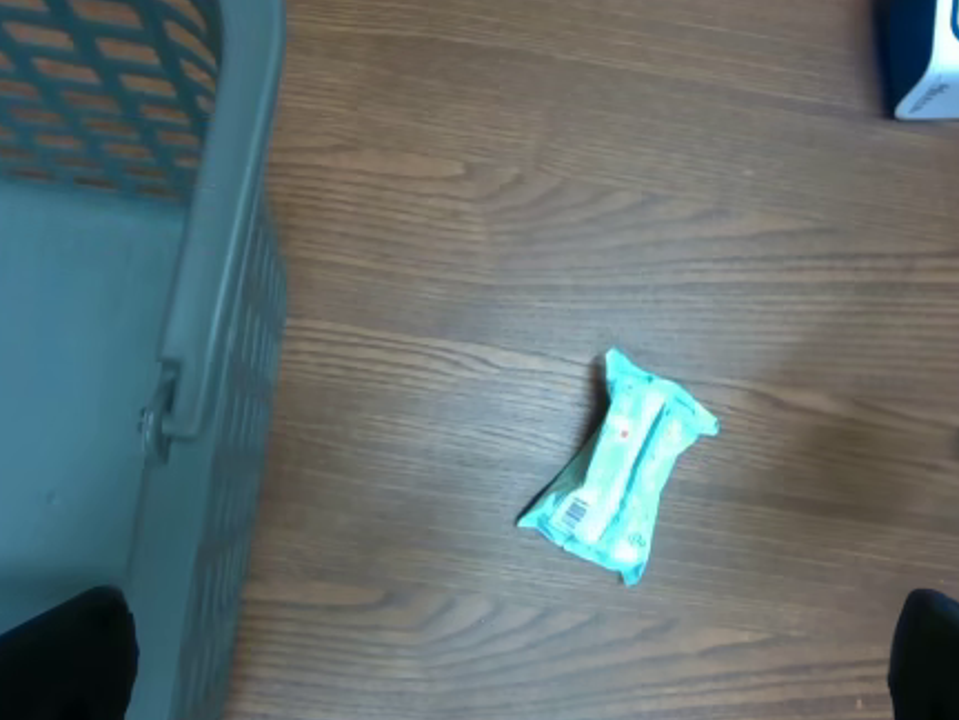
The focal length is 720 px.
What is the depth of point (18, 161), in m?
0.413
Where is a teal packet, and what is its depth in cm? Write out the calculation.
Location: (596, 507)
Endpoints: (576, 554), (668, 381)
Apparent size = √((668 - 576)² + (554 - 381)²) = 196 px
Actual size ≈ 12.2 cm
Depth = focal length × actual size / apparent size = 720 × 12.2 / 196 = 44.8 cm
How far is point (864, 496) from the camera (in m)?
0.488
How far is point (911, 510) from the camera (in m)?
0.491
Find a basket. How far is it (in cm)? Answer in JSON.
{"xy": [38, 267], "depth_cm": 44.9}
